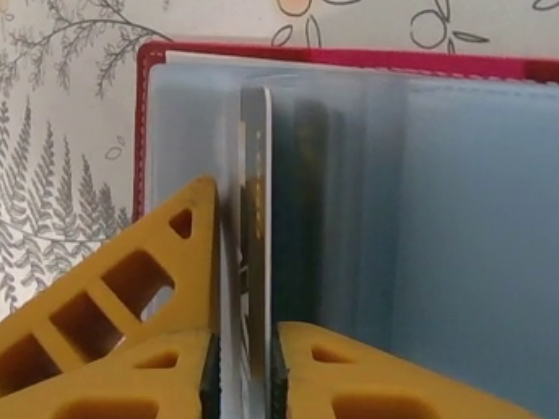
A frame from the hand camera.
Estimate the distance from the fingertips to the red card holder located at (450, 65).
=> approx. 5.6 cm
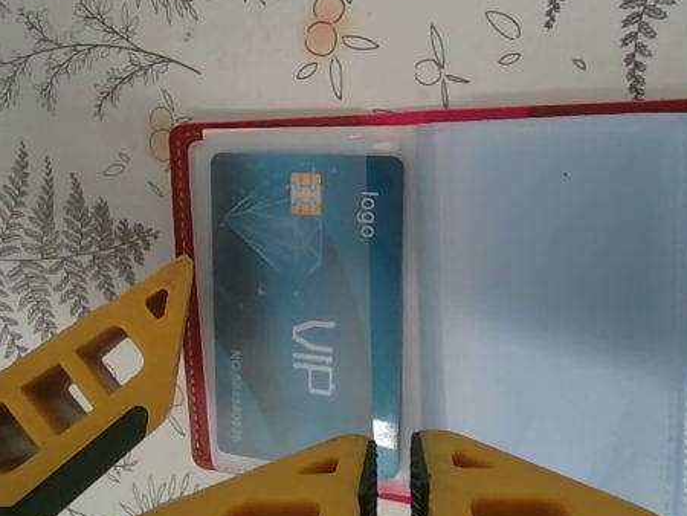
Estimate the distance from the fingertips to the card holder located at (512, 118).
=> approx. 8.5 cm
